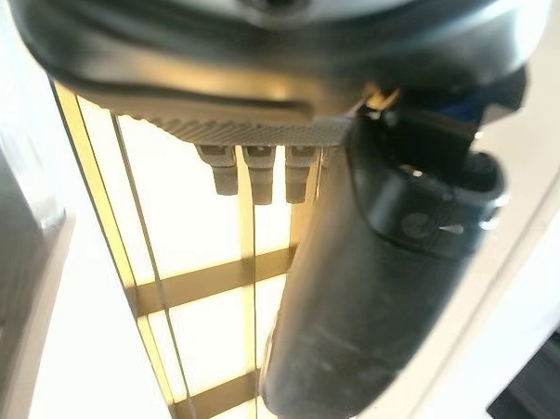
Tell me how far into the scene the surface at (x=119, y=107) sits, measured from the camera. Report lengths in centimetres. 6 centimetres
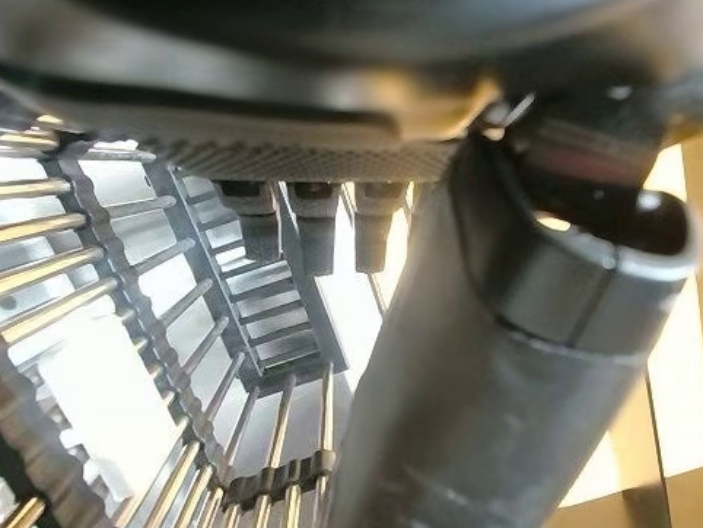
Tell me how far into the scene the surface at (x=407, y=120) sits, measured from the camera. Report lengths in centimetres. 6 centimetres
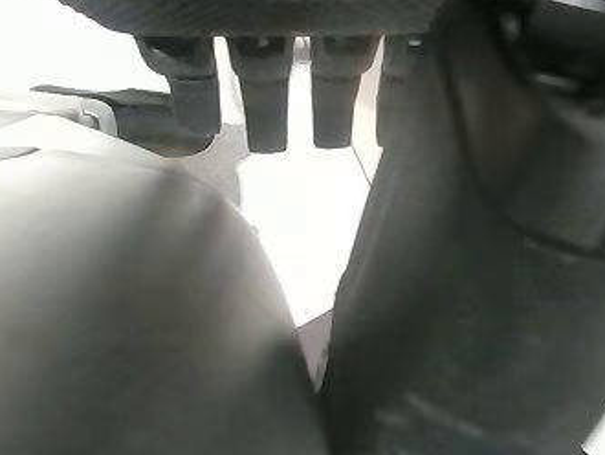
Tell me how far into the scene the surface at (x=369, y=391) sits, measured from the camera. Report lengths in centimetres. 7 centimetres
